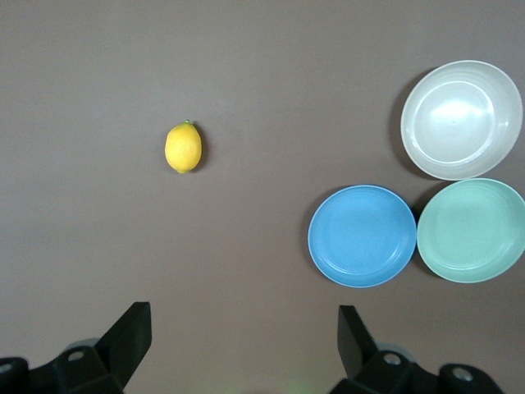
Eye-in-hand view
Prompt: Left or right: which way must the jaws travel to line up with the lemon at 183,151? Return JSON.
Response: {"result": "left"}

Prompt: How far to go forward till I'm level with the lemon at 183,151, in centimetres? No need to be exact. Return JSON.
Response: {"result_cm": 39}

